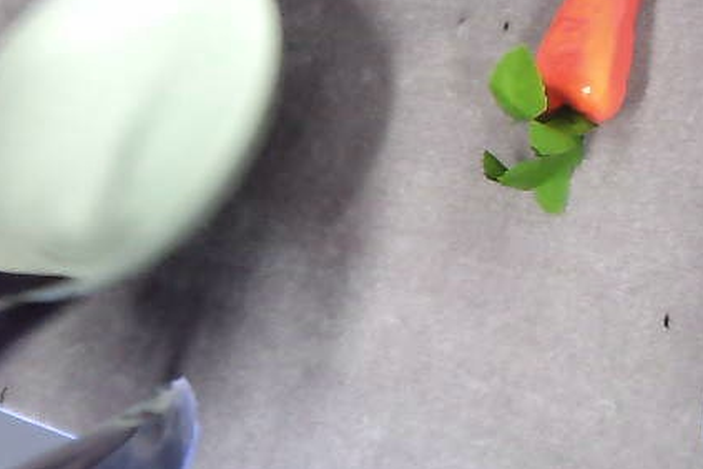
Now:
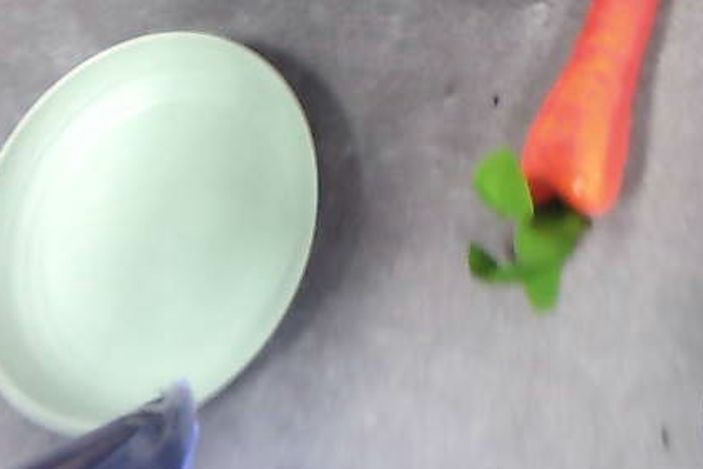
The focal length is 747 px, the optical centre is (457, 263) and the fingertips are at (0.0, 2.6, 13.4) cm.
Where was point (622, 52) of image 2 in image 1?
out of view
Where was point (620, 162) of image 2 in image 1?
[625, 73]
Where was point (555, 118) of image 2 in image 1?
[564, 30]
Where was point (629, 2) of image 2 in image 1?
out of view
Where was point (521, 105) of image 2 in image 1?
[529, 29]
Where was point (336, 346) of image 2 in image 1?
[358, 256]
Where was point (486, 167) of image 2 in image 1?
[499, 67]
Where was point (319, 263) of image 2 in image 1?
[341, 180]
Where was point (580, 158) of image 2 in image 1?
[588, 67]
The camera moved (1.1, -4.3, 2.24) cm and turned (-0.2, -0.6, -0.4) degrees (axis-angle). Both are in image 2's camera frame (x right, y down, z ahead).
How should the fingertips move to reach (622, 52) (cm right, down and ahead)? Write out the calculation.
Same point in image 1: out of view, so can't triangulate
Estimated depth ≈ 30.8 cm
Right of the camera = (x - centre x) · depth / focal length = (622 - 457) · 30.8 / 747 = 6.8 cm
Down from the camera = (y - centre y) · depth / focal length = (52 - 263) · 30.8 / 747 = -8.7 cm
Offset = (right, down, depth) - fingertips = (6.8, -8.7, 30.8) - (0.0, 2.6, 13.4) = (6.8, -11.3, 17.4) cm
Between the fingers? no
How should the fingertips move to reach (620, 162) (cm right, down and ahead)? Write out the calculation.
Same point in image 1: (625, 73)
Lens distortion: small
With the camera's turn undone = (625, 73) rotated by (0.2, 0.6, 0.4) degrees = (635, 71)
Shift in y = 71 - 162 = -91 px
Pixels from centre = 71 - 263 = -192 px
Depth = (focal length · move down - pixels from centre · move ahead) / shift = (747 · (-4.3) - (-192) · 2.24) / (-91) = (-3212.1 - (-430.08)) / (-91) = -2782.02 / (-91) = 30.6 cm
Right of the camera = (x - centre x) · depth / focal length = (620 - 457) · 30.6 / 747 = 6.7 cm
Down from the camera = (y - centre y) · depth / focal length = (162 - 263) · 30.6 / 747 = -4.1 cm
Offset = (right, down, depth) - fingertips = (6.7, -4.1, 30.6) - (0.0, 2.6, 13.4) = (6.7, -6.7, 17.2) cm
Between the fingers? no
